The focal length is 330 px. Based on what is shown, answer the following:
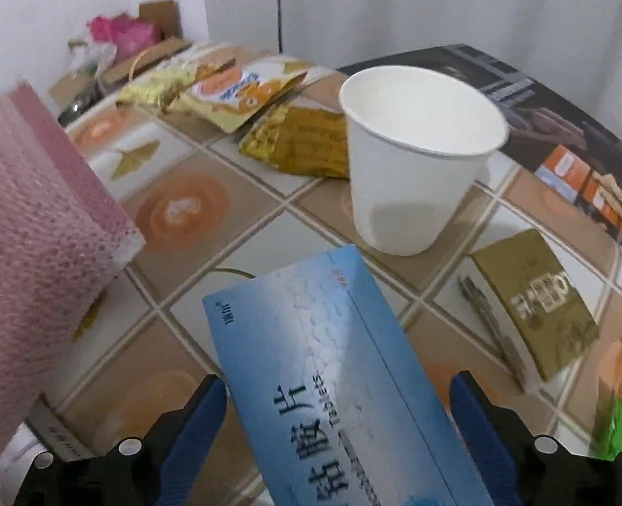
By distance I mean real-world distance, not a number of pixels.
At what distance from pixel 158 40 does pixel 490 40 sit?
3.349 feet

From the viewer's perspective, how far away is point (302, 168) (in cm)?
19.8

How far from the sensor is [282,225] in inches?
6.94

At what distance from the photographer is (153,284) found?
155 millimetres

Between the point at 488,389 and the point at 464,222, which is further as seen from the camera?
the point at 464,222

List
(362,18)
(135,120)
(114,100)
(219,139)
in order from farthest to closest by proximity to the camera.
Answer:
(362,18), (114,100), (135,120), (219,139)

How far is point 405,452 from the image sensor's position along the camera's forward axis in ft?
0.29

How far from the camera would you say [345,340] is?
10.8 cm

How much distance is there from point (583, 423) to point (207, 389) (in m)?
0.17

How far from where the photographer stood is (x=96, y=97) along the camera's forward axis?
0.78 metres

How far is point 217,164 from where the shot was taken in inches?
8.34

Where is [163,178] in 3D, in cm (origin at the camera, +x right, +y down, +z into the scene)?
(-10.1, -5.2, 20.7)

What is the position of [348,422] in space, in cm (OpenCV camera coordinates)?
(1.1, 5.3, 9.3)

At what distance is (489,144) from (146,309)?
16.8 cm

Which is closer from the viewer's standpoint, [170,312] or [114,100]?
[170,312]

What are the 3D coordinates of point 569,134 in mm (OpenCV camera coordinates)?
(396, -203, 378)

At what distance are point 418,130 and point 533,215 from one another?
104 mm

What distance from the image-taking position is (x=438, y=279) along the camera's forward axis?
0.15 m

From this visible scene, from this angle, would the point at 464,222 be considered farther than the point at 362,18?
No

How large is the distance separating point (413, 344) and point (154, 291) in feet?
0.42

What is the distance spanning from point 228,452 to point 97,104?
40.0 cm

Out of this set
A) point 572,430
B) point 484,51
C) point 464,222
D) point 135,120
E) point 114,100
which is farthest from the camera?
point 484,51

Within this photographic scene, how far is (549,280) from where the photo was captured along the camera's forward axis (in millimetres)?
126
